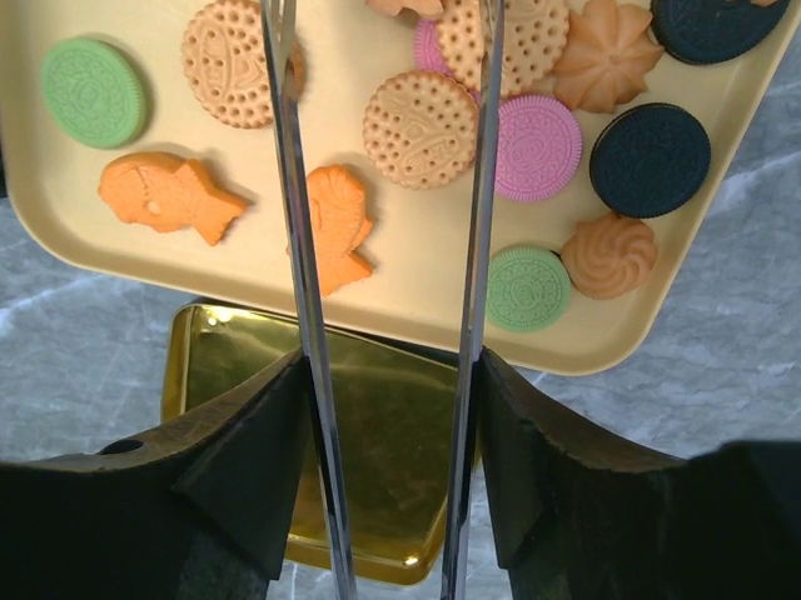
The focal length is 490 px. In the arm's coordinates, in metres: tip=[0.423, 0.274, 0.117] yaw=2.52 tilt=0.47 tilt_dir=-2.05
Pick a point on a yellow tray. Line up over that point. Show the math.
Yellow tray: pixel (409, 303)
Where the gripper would land: (416, 257)
Error right in the image ≈ -0.003 m
Error up in the image ≈ -0.025 m
Image right, in the arm's axes = (cos(yaw), sin(yaw)) = (cos(2.52), sin(2.52)) = (-0.813, 0.582)
Image up, in the arm's axes = (-sin(yaw), cos(yaw)) = (-0.582, -0.813)
Move = error right × image right + error up × image up = -0.003 × (-0.813, 0.582) + (-0.025) × (-0.582, -0.813) = (0.017, 0.019) m
New position = tip + move = (0.423, 0.274) + (0.017, 0.019) = (0.440, 0.293) m
Length of the move = √(0.017² + 0.019²) = 0.025 m
Lined up already (within 0.02 m)? 0.025 ≥ 0.02, so no
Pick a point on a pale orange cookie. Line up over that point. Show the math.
Pale orange cookie: pixel (421, 115)
Where the gripper would land: (416, 257)
Error right in the image ≈ 0.004 m
Error up in the image ≈ 0.065 m
Image right, in the arm's axes = (cos(yaw), sin(yaw)) = (cos(2.52), sin(2.52)) = (-0.813, 0.582)
Image up, in the arm's axes = (-sin(yaw), cos(yaw)) = (-0.582, -0.813)
Move = error right × image right + error up × image up = 0.004 × (-0.813, 0.582) + 0.065 × (-0.582, -0.813) = (-0.041, -0.051) m
New position = tip + move = (0.423, 0.274) + (-0.041, -0.051) = (0.382, 0.223) m
Length of the move = √((-0.041)² + (-0.051)²) = 0.065 m
Lined up already (within 0.02 m)? 0.065 ≥ 0.02, so no
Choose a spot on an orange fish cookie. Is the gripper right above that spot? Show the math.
Orange fish cookie: pixel (165, 193)
Where the gripper would land: (416, 257)
Error right in the image ≈ -0.109 m
Error up in the image ≈ 0.034 m
Image right, in the arm's axes = (cos(yaw), sin(yaw)) = (cos(2.52), sin(2.52)) = (-0.813, 0.582)
Image up, in the arm's axes = (-sin(yaw), cos(yaw)) = (-0.582, -0.813)
Move = error right × image right + error up × image up = -0.109 × (-0.813, 0.582) + 0.034 × (-0.582, -0.813) = (0.069, -0.091) m
New position = tip + move = (0.423, 0.274) + (0.069, -0.091) = (0.492, 0.183) m
Length of the move = √(0.069² + (-0.091)²) = 0.114 m
Lined up (within 0.02 m)? 0.114 ≥ 0.02, so no
